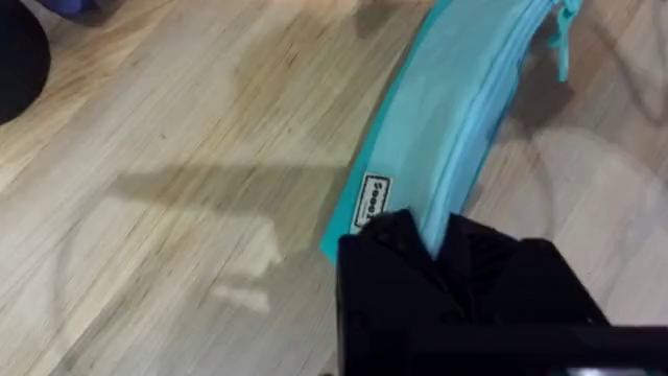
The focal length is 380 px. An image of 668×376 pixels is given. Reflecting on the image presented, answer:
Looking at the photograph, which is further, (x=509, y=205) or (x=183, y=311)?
(x=509, y=205)

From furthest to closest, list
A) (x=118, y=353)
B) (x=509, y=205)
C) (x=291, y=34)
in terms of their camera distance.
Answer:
(x=509, y=205) → (x=291, y=34) → (x=118, y=353)

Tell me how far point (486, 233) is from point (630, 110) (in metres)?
0.246

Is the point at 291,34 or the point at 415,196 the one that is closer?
the point at 415,196

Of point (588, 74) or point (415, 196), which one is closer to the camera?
point (415, 196)

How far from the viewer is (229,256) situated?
0.252m

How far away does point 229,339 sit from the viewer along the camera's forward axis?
249 mm

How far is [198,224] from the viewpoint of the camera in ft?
0.821

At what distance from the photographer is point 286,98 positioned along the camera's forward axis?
0.265 meters

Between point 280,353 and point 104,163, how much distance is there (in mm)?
168

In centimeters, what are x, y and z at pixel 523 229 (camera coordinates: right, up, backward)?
(14.7, -2.8, -29.0)

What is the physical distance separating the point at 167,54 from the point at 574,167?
314 mm

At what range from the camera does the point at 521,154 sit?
29.3 cm

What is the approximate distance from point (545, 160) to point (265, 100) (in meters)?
0.218

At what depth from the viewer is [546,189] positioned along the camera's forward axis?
29.5cm

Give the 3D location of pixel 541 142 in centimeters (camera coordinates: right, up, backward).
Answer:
(16.4, 3.9, -29.7)

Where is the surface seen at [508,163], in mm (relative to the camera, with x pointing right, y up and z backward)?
(136, 22, -291)

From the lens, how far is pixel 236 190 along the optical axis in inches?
10.06

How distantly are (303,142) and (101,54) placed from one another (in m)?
0.142

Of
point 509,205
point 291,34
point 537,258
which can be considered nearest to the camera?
point 537,258

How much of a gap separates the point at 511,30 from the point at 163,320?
10.17 inches

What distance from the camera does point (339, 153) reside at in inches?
10.59

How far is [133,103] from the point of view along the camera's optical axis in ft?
0.813
